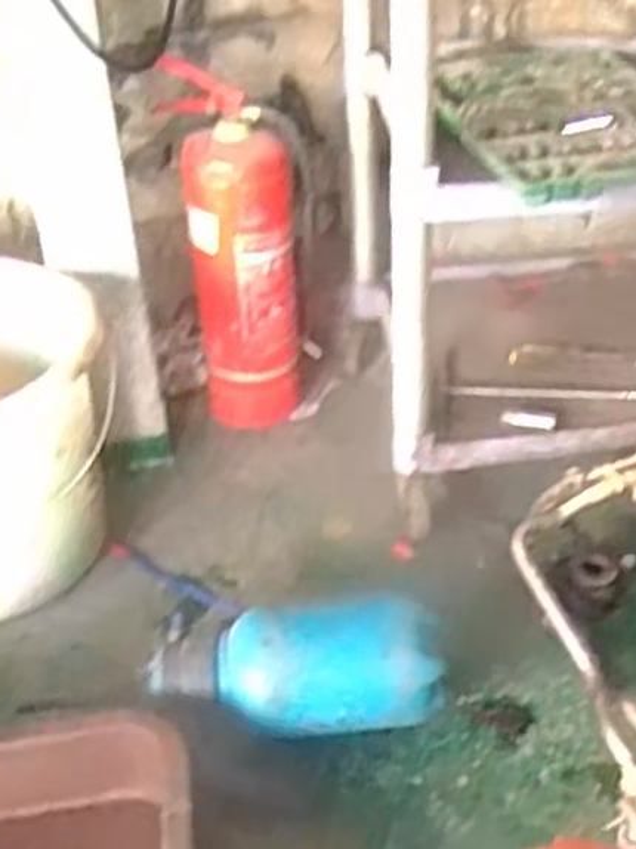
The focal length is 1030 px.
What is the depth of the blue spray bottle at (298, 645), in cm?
101.2
